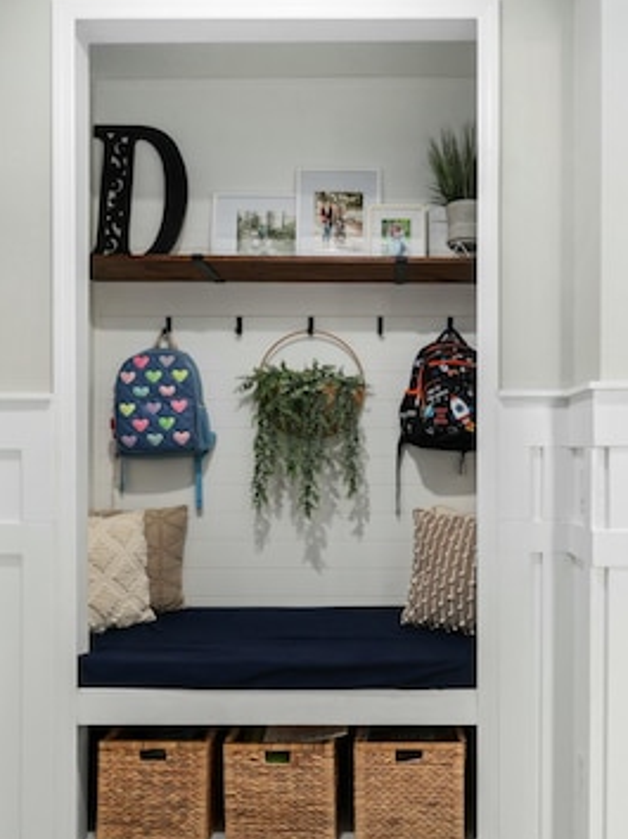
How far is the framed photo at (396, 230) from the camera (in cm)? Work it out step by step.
Endpoints: (364, 230), (427, 230)
Physical size ≈ 22.2 cm
Size in pixels = 427 - 364 = 63 px
Focal length ≈ 670 px
Distance = focal length × physical size / size in pixels = 670 × 22.2 / 63 = 236.1 cm
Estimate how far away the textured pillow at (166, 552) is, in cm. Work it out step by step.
Endpoints: (166, 506), (172, 611)
Physical size ≈ 37.0 cm
Size in pixels = √((172 - 166)² + (611 - 506)²) = 105 px
Distance = focal length × physical size / size in pixels = 670 × 37.0 / 105 = 236.1 cm
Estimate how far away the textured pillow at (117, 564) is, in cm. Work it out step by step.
Endpoints: (110, 514), (122, 628)
Physical size ≈ 36.7 cm
Size in pixels = √((122 - 110)² + (628 - 514)²) = 115 px
Distance = focal length × physical size / size in pixels = 670 × 36.7 / 115 = 213.8 cm
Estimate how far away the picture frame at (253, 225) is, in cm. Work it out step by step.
Endpoints: (211, 225), (295, 225)
Physical size ≈ 30.8 cm
Size in pixels = 295 - 211 = 84 px
Distance = focal length × physical size / size in pixels = 670 × 30.8 / 84 = 245.7 cm
